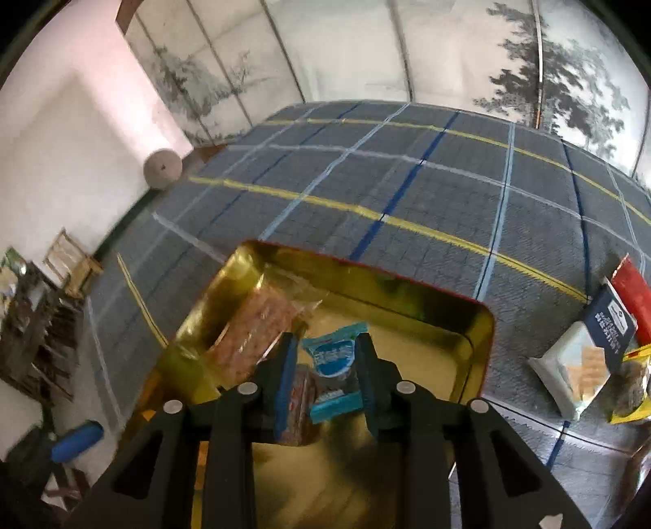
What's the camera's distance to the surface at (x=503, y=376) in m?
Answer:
0.11
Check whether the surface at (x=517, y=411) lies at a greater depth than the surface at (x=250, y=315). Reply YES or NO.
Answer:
NO
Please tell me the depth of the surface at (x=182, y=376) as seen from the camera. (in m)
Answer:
0.15
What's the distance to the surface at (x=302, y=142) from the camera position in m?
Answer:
0.36
